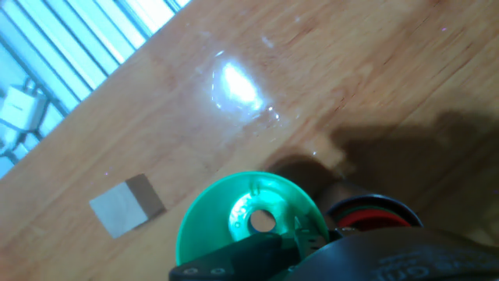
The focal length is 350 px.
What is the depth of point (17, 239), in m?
0.44
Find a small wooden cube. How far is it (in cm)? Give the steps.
Pixel: (127, 206)
Opposite edges: (115, 186), (138, 225)
Apparent size = sqrt((138 - 115)^2 + (225 - 186)^2) = 45 px
Physical size ≈ 4.8 cm
Distance from the camera = focal length * physical size / apparent size = 350 * 4.8 / 45 = 37.3 cm
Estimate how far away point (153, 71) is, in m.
0.41
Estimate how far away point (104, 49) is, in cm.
41.6
